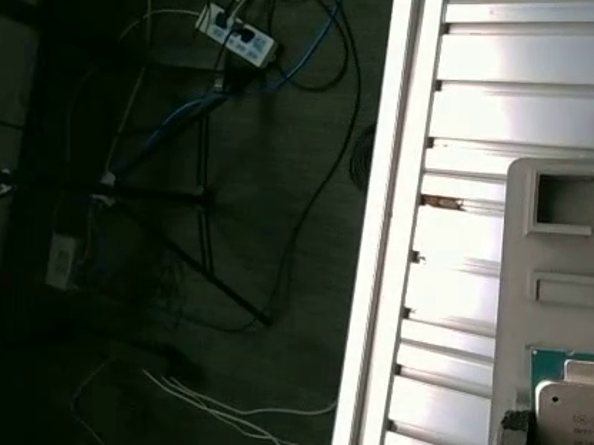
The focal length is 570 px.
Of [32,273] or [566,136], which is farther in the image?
[32,273]

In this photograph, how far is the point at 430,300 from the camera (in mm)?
320

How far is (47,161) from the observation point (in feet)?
4.350

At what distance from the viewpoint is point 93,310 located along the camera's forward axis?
124.8 cm

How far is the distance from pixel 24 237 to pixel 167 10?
0.630 meters

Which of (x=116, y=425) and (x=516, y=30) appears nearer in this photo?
(x=516, y=30)

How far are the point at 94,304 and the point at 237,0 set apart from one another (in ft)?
2.379

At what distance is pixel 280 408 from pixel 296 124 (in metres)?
0.544

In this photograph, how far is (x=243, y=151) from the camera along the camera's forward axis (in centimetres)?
112.3

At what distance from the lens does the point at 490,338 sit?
1.013ft

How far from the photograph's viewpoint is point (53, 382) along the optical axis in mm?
1274

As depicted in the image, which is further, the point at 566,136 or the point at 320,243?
the point at 320,243

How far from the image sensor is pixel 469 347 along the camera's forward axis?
1.024 ft

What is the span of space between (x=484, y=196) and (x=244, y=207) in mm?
829

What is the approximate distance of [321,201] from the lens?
1.074m

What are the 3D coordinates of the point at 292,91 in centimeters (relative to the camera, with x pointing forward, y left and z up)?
(109.8, 1.0, 25.4)

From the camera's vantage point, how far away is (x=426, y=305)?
0.320m

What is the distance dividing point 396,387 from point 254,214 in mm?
805

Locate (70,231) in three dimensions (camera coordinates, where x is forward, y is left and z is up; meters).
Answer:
(1.286, 0.523, -0.021)

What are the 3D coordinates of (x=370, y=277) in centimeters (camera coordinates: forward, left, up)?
(33.0, -4.2, -3.2)

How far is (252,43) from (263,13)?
0.067 m
